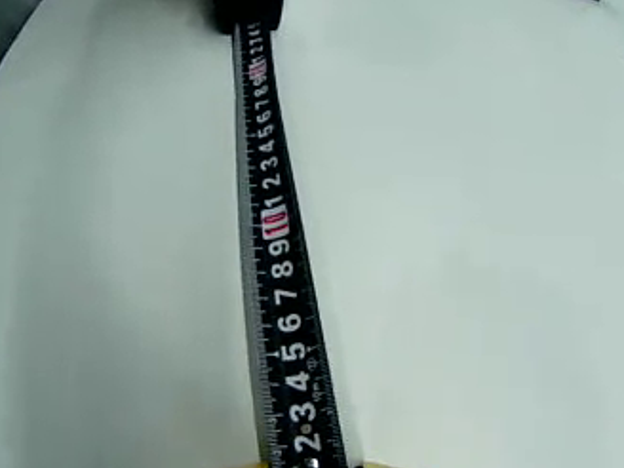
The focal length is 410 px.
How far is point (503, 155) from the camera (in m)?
0.181
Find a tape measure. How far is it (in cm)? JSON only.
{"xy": [290, 362], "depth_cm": 13.3}
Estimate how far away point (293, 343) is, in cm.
13.5
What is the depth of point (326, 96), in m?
0.193
